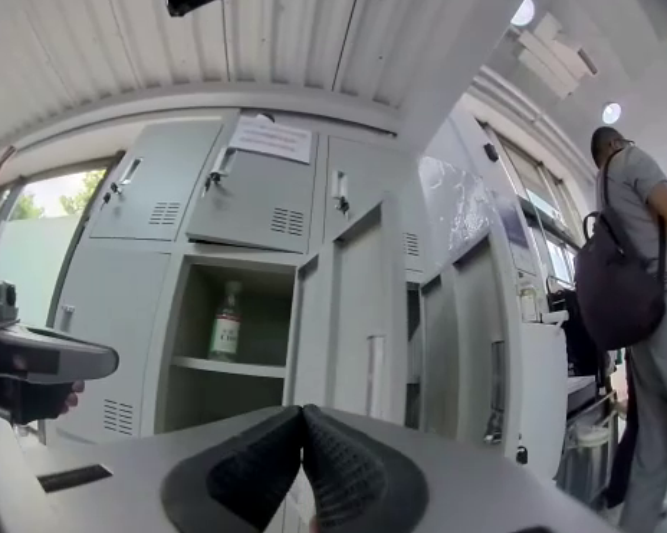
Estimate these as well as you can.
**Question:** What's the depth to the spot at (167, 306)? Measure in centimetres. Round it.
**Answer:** 34 centimetres

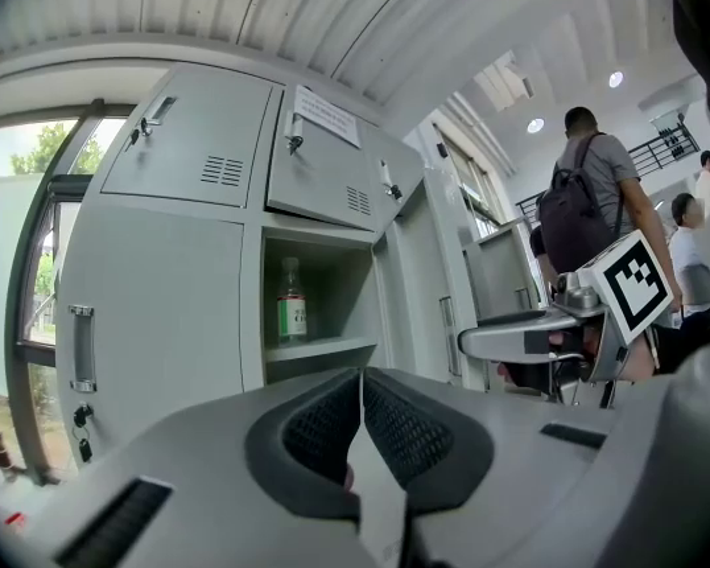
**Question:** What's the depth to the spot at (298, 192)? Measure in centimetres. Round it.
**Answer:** 34 centimetres

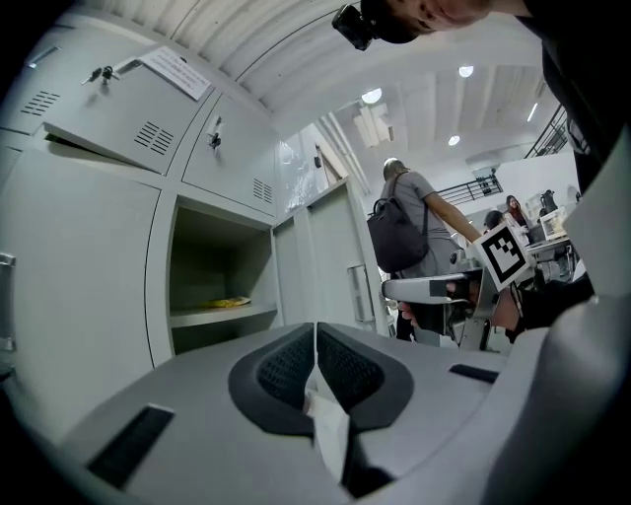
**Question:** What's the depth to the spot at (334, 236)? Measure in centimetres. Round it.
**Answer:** 27 centimetres

